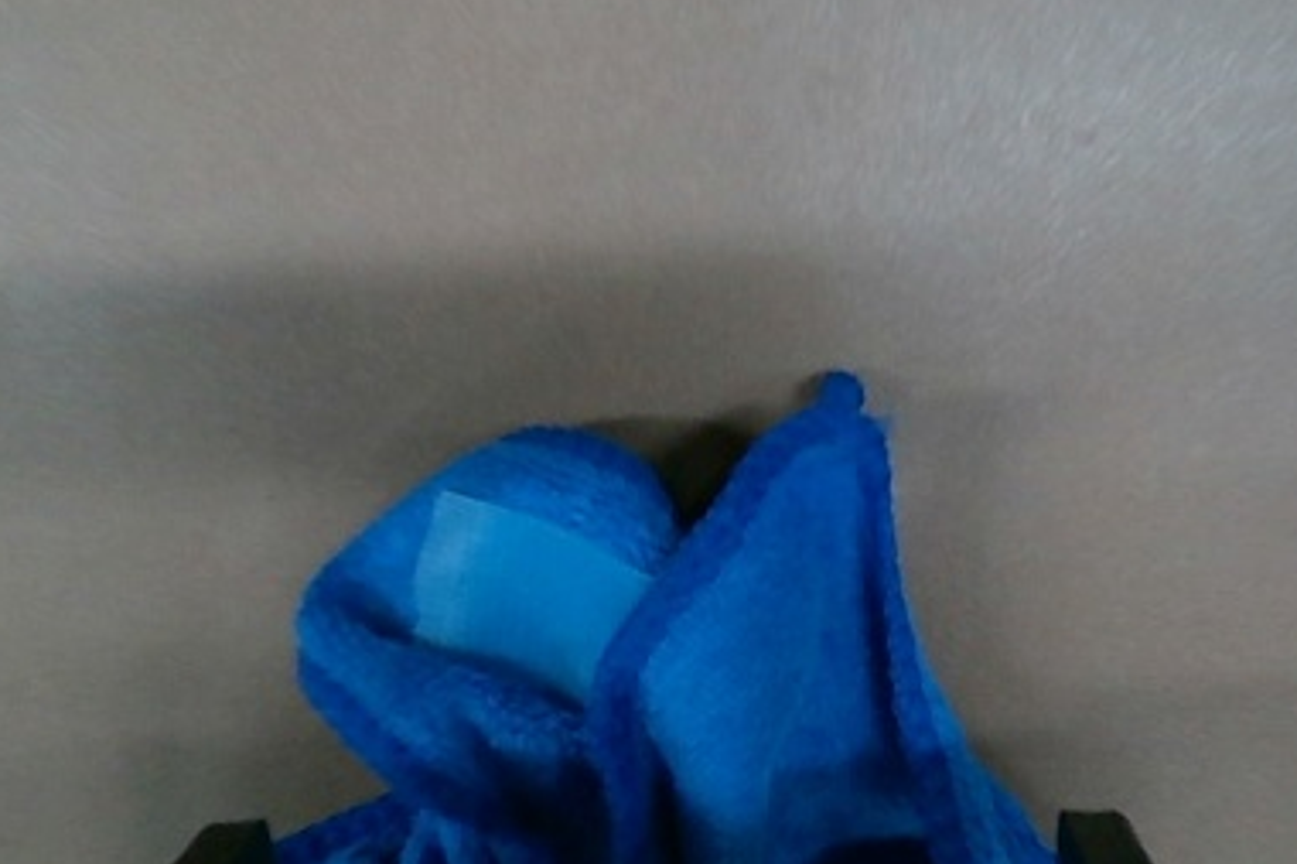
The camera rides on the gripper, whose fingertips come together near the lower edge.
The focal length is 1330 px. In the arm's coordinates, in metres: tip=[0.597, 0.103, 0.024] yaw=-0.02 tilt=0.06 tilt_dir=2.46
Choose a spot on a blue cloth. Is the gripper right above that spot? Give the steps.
Blue cloth: pixel (691, 848)
Where the gripper would land: (668, 841)
Gap right in the image ≈ 0.004 m
Gap up in the image ≈ 0.007 m
Image right, in the arm's axes = (cos(yaw), sin(yaw)) = (cos(-0.02), sin(-0.02)) = (1.000, -0.020)
Image up, in the arm's axes = (-sin(yaw), cos(yaw)) = (0.020, 1.000)
Move = gap right · image right + gap up · image up = 0.004 · (1.000, -0.020) + 0.007 · (0.020, 1.000) = (0.004, 0.007) m
New position = tip + move = (0.597, 0.103) + (0.004, 0.007) = (0.601, 0.110) m
Distance to move = √(0.004² + 0.007²) = 0.008 m
Lined up (within 0.02 m)? 0.008 < 0.02, so yes
